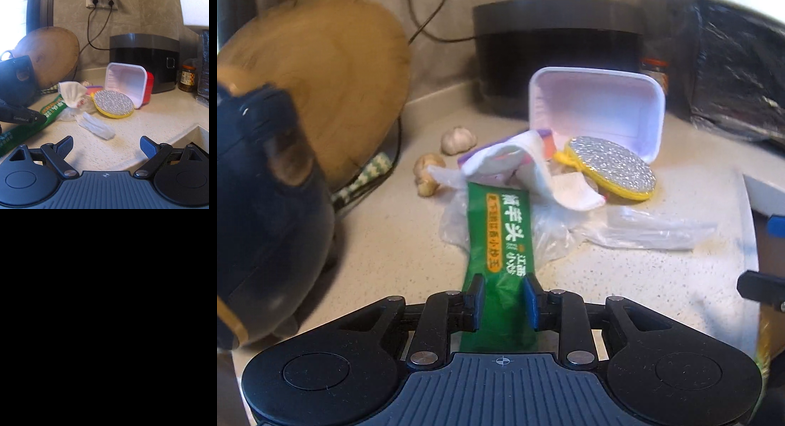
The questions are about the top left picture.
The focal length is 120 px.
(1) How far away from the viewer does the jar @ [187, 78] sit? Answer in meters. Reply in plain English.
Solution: The range from the camera to the jar @ [187, 78] is 0.418 metres.
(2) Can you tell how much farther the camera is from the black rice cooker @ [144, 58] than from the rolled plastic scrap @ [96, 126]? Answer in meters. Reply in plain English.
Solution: From the camera, the black rice cooker @ [144, 58] is more distant than the rolled plastic scrap @ [96, 126] by 0.156 metres.
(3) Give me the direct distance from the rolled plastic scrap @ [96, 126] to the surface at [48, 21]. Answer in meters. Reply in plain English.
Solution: Straight-line distance, the rolled plastic scrap @ [96, 126] to the surface at [48, 21]: 0.677 metres.
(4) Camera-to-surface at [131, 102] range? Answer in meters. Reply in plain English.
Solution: As far as I can tell, the surface at [131, 102] is 0.321 metres from the camera.
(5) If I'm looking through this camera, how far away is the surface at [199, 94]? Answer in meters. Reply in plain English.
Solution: Relative to the camera, the surface at [199, 94] sits at a depth of 0.339 metres.
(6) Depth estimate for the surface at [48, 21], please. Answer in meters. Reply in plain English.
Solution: The image puts the surface at [48, 21] at a depth of 0.520 metres.
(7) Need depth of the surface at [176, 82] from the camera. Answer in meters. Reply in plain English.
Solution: From where the picture was taken, the surface at [176, 82] is about 0.438 metres away.
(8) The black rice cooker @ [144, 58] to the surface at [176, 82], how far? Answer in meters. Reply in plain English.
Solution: The black rice cooker @ [144, 58] and the surface at [176, 82] sit about 0.186 metres from each other.
